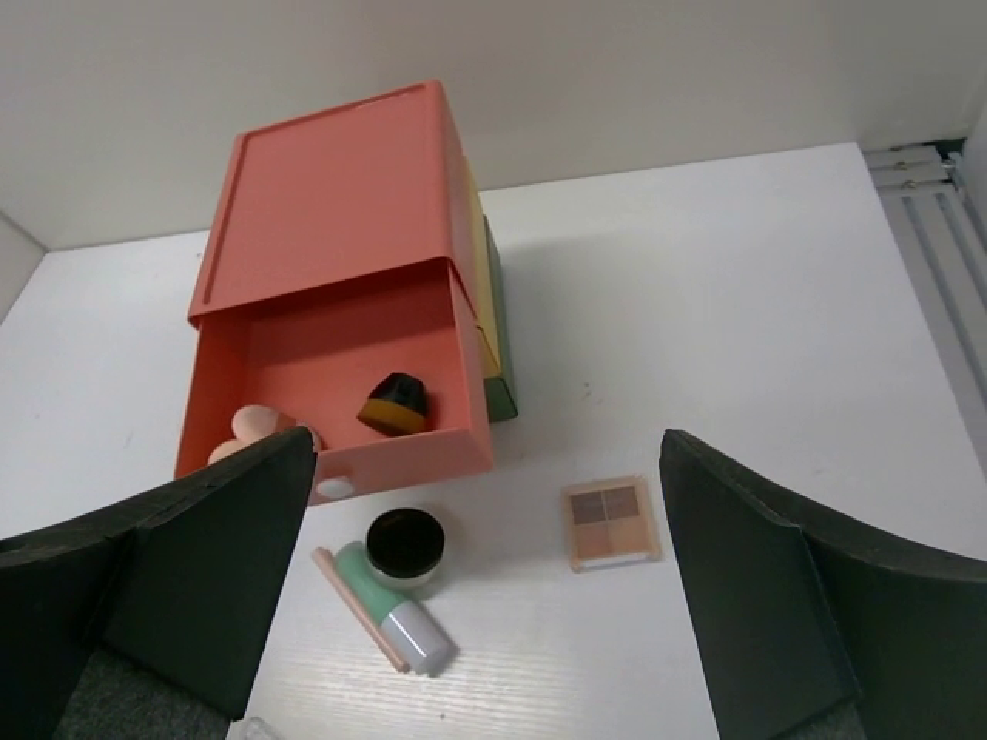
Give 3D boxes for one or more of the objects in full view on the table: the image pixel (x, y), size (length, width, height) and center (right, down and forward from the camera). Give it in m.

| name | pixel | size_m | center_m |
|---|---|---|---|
| green silver bottle | [403, 623] | [0.120, 0.033, 0.029] | [-0.078, 0.186, 0.476] |

